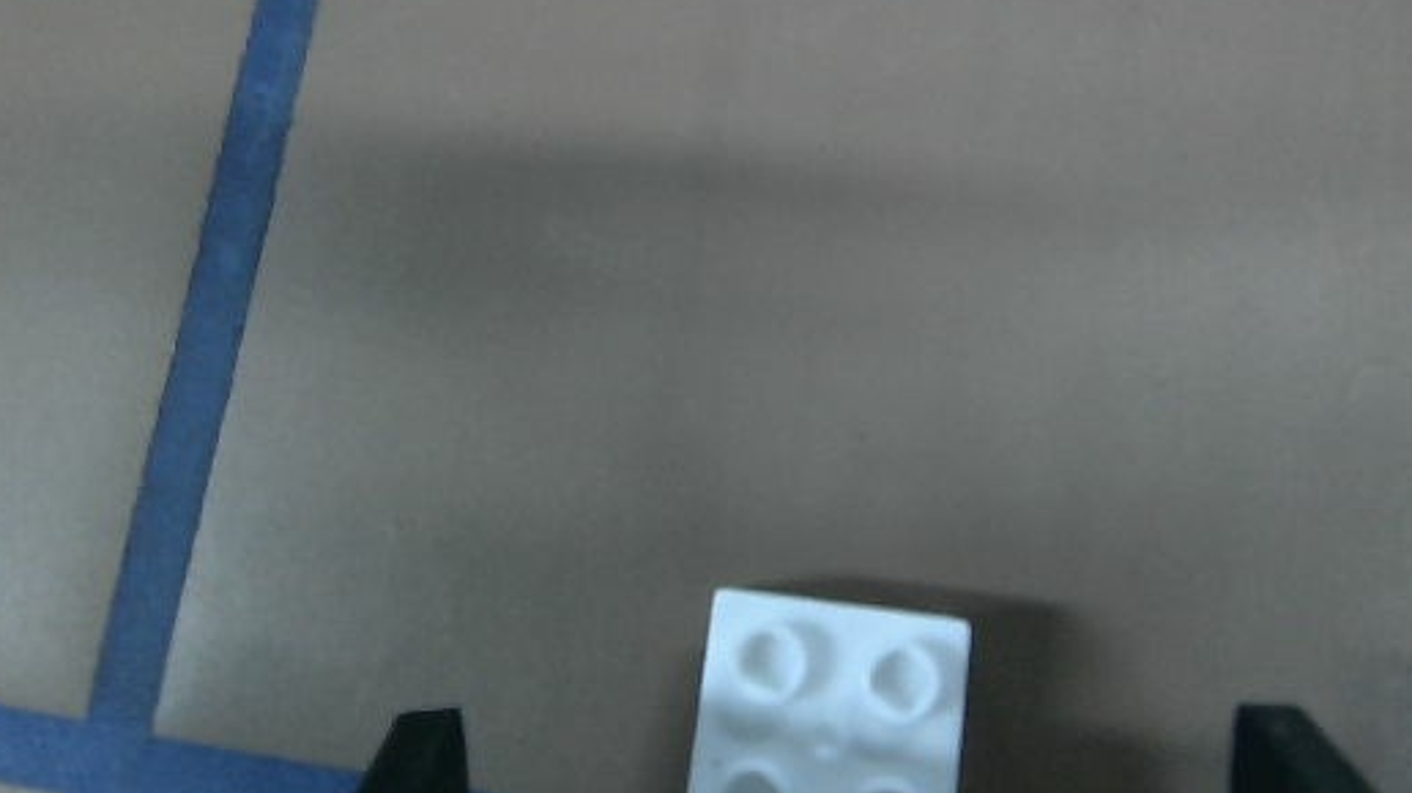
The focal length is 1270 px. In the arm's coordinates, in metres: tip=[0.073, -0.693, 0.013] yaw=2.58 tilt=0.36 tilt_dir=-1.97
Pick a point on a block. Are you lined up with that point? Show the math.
Block: at (825, 761)
Spot straight below the gripper: (855, 728)
Error right in the image ~ -0.004 m
Error up in the image ~ -0.004 m
Image right, in the arm's axes = (cos(yaw), sin(yaw)) = (cos(2.58), sin(2.58)) = (-0.846, 0.533)
Image up, in the arm's axes = (-sin(yaw), cos(yaw)) = (-0.533, -0.846)
Move = error right * image right + error up * image up = -0.004 * (-0.846, 0.533) + (-0.004) * (-0.533, -0.846) = (0.006, 0.001) m
Goal = tip + move = (0.073, -0.693) + (0.006, 0.001) = (0.079, -0.692) m
Length of the move = sqrt(0.006**2 + 0.001**2) = 0.006 m
Lined up (within 0.02 m)? 0.006 < 0.02, so yes
